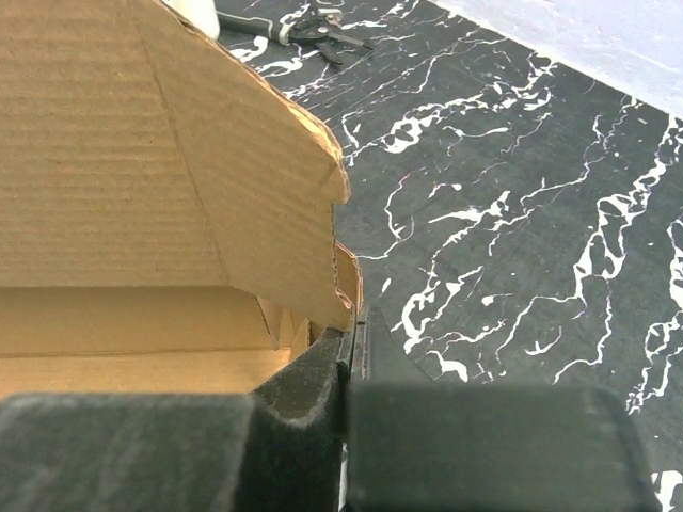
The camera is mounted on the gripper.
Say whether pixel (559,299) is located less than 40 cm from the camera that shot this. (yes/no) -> yes
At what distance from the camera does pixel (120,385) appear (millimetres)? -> 233 mm
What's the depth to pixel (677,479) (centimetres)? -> 20.2 cm
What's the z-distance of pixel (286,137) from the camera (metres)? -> 0.092 m
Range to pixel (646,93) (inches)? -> 14.6 in
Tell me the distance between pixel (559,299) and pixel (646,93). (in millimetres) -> 238 mm
